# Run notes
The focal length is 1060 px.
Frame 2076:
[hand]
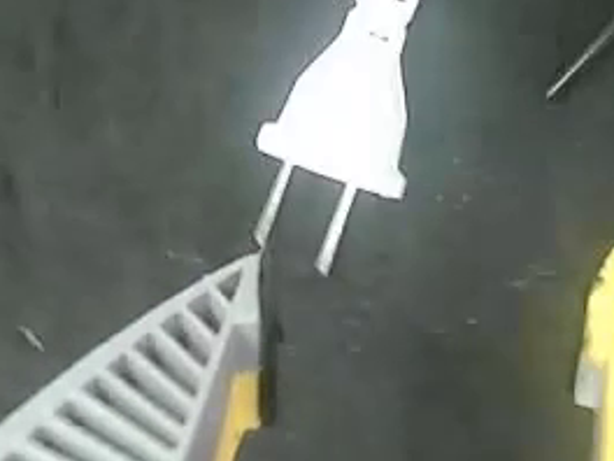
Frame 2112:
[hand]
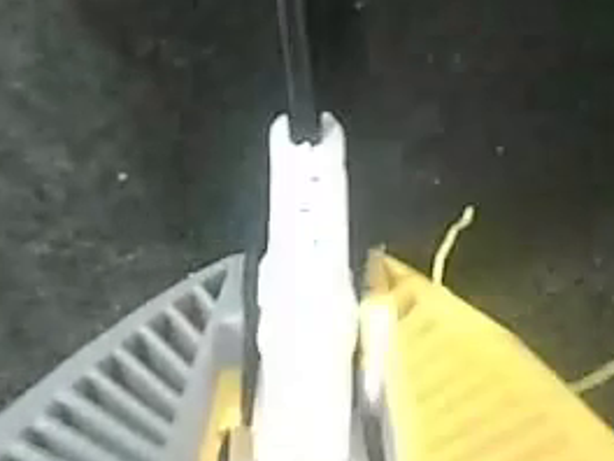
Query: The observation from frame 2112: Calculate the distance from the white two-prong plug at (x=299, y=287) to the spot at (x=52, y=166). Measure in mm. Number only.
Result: 29
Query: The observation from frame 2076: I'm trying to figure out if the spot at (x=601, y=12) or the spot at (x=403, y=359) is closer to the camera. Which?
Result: spot at (x=601, y=12)
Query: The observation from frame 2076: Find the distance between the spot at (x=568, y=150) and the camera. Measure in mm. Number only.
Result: 177
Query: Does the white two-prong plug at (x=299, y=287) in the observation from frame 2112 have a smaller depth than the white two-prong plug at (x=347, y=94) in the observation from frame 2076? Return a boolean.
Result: true
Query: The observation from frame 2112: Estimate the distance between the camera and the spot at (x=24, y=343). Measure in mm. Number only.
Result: 127
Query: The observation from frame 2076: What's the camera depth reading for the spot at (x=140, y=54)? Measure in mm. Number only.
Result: 179
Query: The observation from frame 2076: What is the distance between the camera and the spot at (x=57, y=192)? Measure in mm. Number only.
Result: 190
